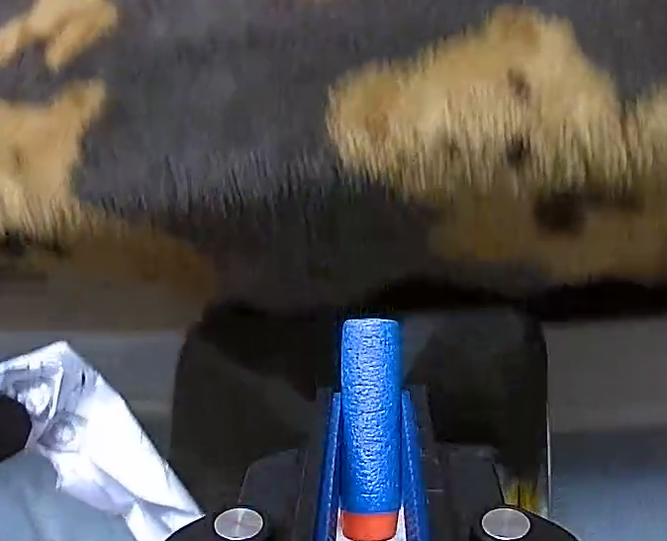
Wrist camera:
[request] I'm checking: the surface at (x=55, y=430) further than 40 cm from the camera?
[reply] No.
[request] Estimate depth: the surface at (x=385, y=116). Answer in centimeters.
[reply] 15.1
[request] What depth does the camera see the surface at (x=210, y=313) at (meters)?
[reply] 0.347
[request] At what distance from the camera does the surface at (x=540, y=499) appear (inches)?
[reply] 9.4
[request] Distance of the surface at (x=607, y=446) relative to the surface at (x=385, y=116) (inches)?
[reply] 16.0
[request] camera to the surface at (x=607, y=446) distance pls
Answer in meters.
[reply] 0.447
